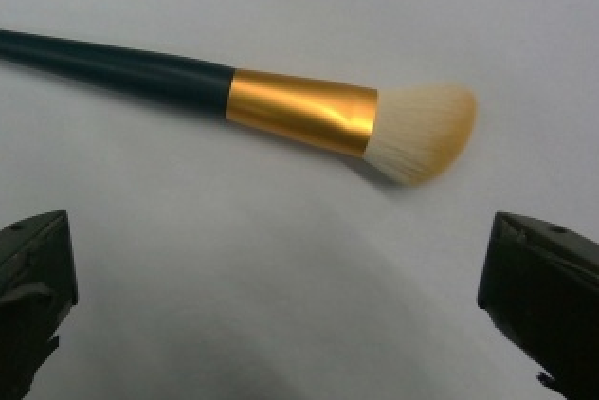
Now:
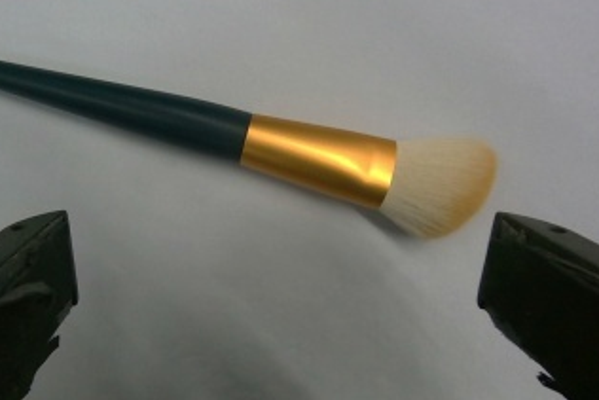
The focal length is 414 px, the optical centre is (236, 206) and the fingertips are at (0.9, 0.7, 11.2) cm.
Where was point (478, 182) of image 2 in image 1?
[459, 123]
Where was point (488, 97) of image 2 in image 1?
[466, 47]
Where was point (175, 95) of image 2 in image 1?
[162, 54]
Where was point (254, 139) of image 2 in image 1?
[239, 92]
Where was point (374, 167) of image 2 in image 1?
[356, 115]
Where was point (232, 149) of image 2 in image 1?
[218, 104]
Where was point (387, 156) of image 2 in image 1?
[368, 104]
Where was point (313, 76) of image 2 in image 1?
[296, 35]
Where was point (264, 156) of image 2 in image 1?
[249, 108]
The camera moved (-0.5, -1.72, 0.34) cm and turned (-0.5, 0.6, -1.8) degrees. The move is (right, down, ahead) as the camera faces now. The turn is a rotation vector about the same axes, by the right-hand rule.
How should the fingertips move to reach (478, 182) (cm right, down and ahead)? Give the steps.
In image 1: (459, 123)
Lens distortion: small
Without the rotation = (459, 123) rotated by (0.5, -0.6, 1.8) degrees = (456, 127)
Disparity in y = 127 - 182 = -55 px
Pixels from centre = 127 - 206 = -79 px
Depth = (focal length * move down - pixels from centre * move ahead) / disparity = (414 * (-1.72) - (-79) * 0.34) / (-55) = (-712.08 - (-26.86)) / (-55) = -685.22 / (-55) = 12.5 cm
Right of the camera = (x - centre x) * depth / focal length = (478 - 236) * 12.5 / 414 = 7.3 cm
Down from the camera = (y - centre y) * depth / focal length = (182 - 206) * 12.5 / 414 = -0.7 cm
From the fingertips = (right, down, depth) - fingertips = (7.3, -0.7, 12.5) - (0.9, 0.7, 11.2) = (6.4, -1.4, 1.3) cm
Would the fingertips close on that exact spot? no
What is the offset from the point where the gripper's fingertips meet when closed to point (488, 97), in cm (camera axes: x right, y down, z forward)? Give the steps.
In image 1: (466, 47)
Lens distortion: small
Without the rotation = (466, 47) rotated by (0.5, -0.6, 1.8) degrees = (466, 51)
Disparity in y = 51 - 97 = -46 px
Pixels from centre = 51 - 206 = -155 px
Depth = (focal length * move down - pixels from centre * move ahead) / disparity = (414 * (-1.72) - (-155) * 0.34) / (-46) = (-712.08 - (-52.7)) / (-46) = -659.38 / (-46) = 14.3 cm
Right of the camera = (x - centre x) * depth / focal length = (488 - 236) * 14.3 / 414 = 8.7 cm
Down from the camera = (y - centre y) * depth / focal length = (97 - 206) * 14.3 / 414 = -3.8 cm
From the fingertips = (right, down, depth) - fingertips = (8.7, -3.8, 14.3) - (0.9, 0.7, 11.2) = (7.8, -4.5, 3.1) cm
Would the fingertips close on that exact spot? no
